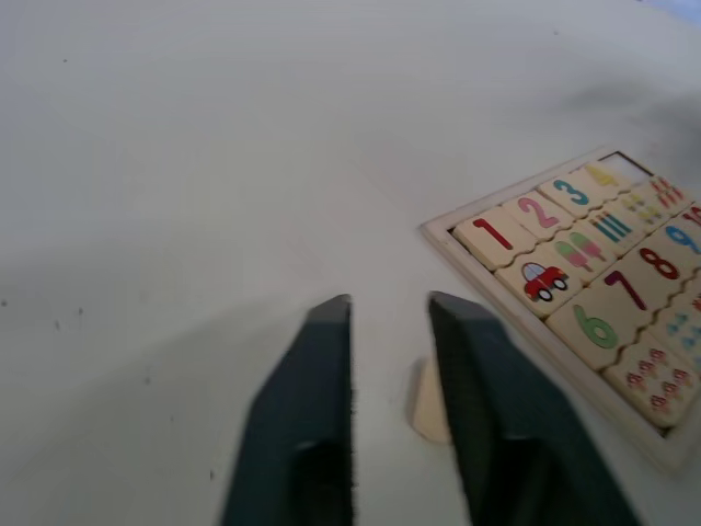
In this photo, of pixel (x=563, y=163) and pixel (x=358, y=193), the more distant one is pixel (x=563, y=163).
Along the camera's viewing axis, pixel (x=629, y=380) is 16.3 centimetres out.
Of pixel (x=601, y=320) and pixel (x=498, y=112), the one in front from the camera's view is pixel (x=601, y=320).
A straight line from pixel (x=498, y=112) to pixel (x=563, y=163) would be 5.8 centimetres long.
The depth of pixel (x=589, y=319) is 17.8 centimetres.
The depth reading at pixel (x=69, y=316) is 13.4 centimetres.
